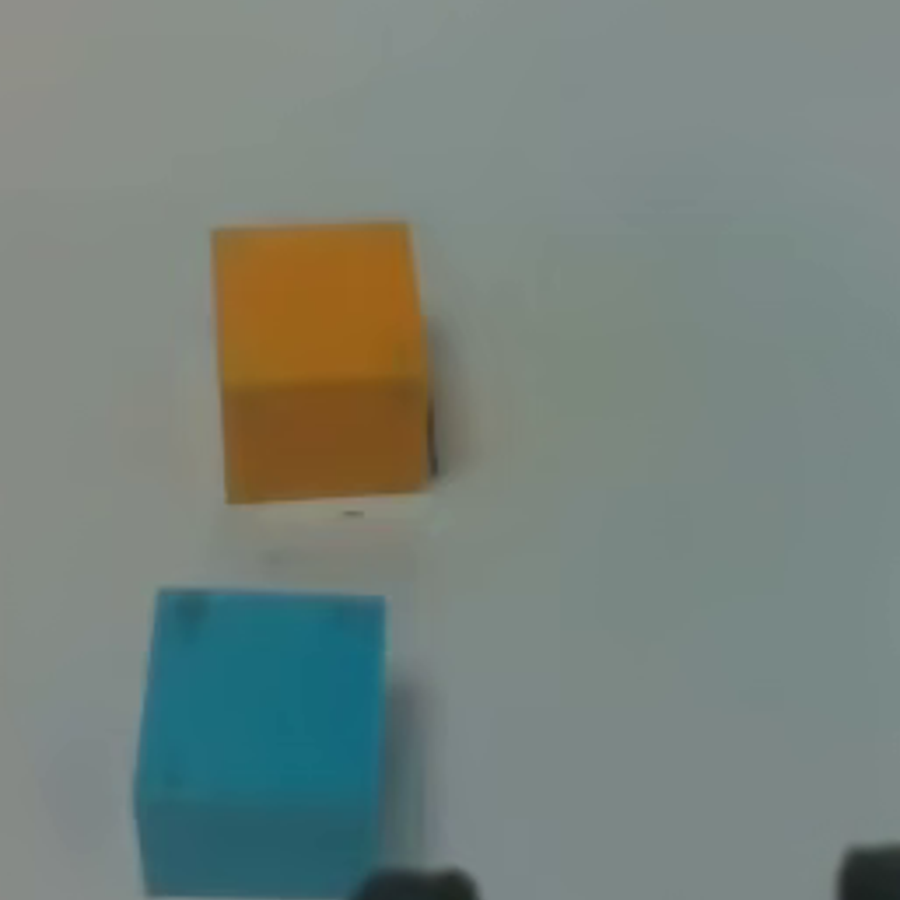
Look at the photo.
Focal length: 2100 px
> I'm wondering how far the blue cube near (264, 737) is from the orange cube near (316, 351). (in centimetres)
Around 8.3 cm, point to point.
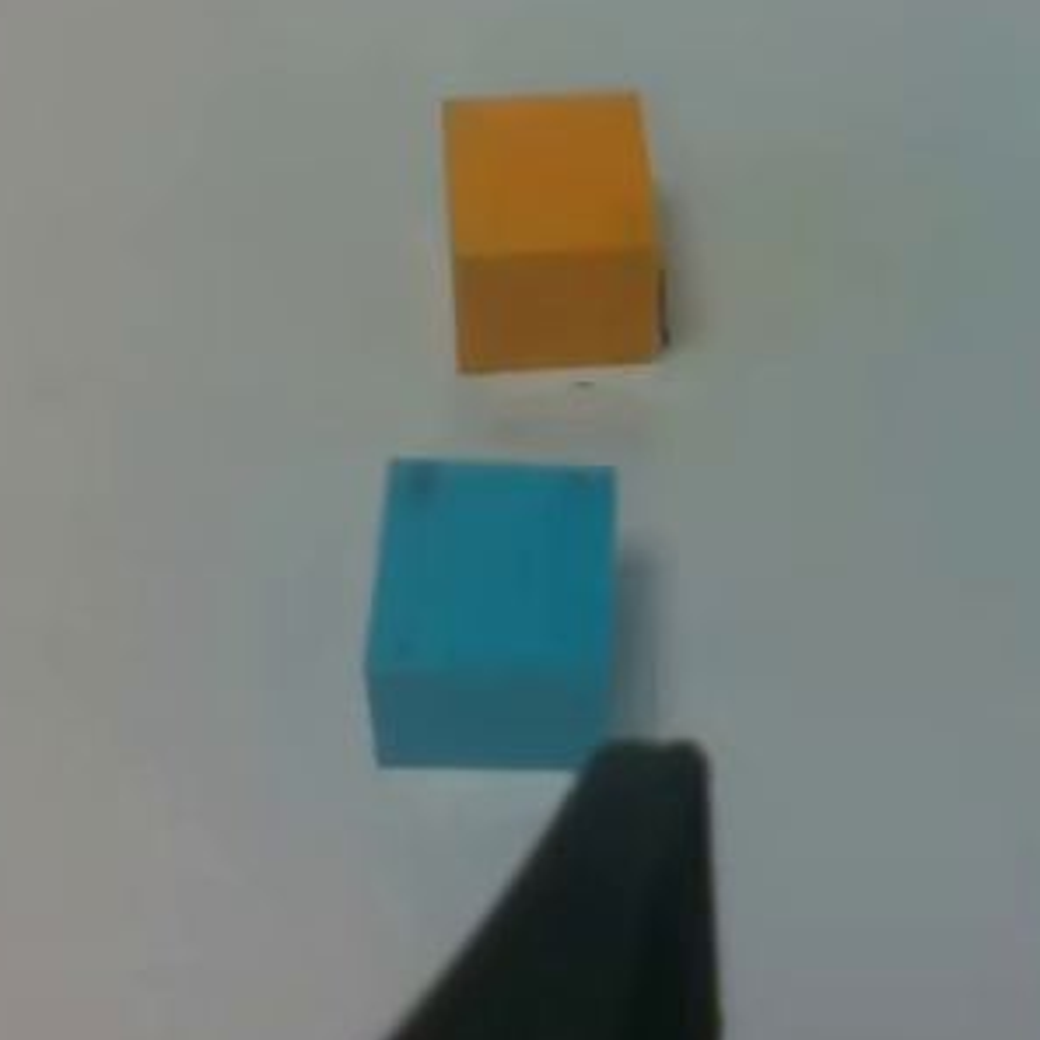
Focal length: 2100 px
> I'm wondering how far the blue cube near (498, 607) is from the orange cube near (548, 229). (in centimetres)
Around 8.1 cm, point to point.
